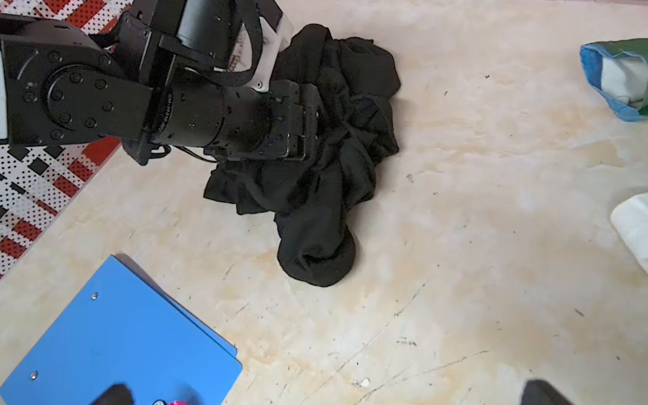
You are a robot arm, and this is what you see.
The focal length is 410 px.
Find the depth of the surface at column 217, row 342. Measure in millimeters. About 403 millimeters.
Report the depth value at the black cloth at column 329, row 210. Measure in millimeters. About 379 millimeters.
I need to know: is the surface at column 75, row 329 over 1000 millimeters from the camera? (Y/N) N.
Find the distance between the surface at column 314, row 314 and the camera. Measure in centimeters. About 38.3 centimeters.
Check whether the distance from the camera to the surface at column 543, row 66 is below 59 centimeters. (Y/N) Y.
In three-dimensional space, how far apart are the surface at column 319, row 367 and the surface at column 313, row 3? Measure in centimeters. About 52.2 centimeters.
